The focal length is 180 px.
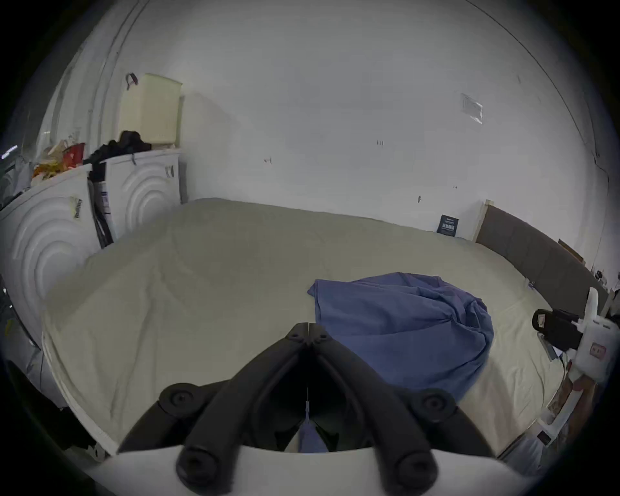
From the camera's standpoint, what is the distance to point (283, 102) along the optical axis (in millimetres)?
833

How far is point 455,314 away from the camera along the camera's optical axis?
0.314 m

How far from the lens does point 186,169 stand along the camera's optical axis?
3.387 ft

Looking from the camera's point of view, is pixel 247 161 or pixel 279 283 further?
pixel 247 161

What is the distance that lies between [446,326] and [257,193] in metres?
1.133

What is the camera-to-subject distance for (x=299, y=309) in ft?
1.171

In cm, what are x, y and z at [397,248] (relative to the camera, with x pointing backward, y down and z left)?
(-69.2, -0.2, -35.2)

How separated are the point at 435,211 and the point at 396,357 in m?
1.139

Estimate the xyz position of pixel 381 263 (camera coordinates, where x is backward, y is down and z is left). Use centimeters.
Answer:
(-56.4, 4.6, -22.9)

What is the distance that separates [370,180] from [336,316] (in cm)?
91.1

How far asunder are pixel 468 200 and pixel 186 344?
162.2cm

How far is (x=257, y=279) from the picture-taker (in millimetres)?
422

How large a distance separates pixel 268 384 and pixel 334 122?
1133mm

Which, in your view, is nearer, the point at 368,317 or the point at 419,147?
the point at 368,317

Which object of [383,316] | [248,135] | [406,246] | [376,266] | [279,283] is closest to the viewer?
[383,316]

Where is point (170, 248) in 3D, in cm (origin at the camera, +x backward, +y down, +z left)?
(-47.7, -0.3, 45.0)

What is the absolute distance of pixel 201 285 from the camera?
368mm

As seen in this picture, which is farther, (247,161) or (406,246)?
(247,161)

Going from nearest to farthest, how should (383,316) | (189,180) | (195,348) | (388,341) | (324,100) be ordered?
(195,348) < (388,341) < (383,316) < (324,100) < (189,180)

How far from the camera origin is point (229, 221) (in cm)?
73.4

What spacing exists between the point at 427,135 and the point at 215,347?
4.453 ft

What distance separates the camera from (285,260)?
0.510 meters

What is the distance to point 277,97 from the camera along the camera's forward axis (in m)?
0.818
